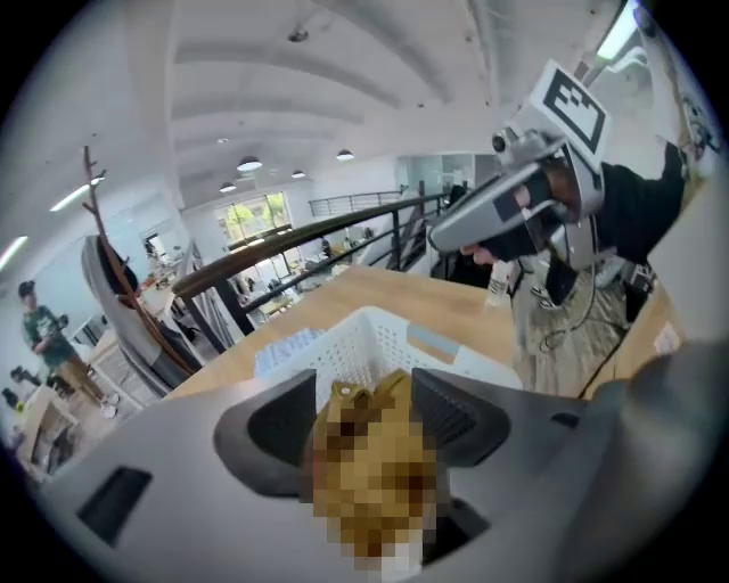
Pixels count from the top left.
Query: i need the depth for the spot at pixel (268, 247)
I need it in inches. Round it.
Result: 26 in
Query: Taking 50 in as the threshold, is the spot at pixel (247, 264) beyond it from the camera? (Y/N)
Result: N
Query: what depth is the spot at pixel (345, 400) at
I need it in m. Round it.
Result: 0.28 m
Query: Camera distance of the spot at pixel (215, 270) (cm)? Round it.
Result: 52 cm
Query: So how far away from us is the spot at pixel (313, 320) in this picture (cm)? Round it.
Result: 59 cm
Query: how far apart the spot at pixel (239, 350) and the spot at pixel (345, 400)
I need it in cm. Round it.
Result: 44 cm
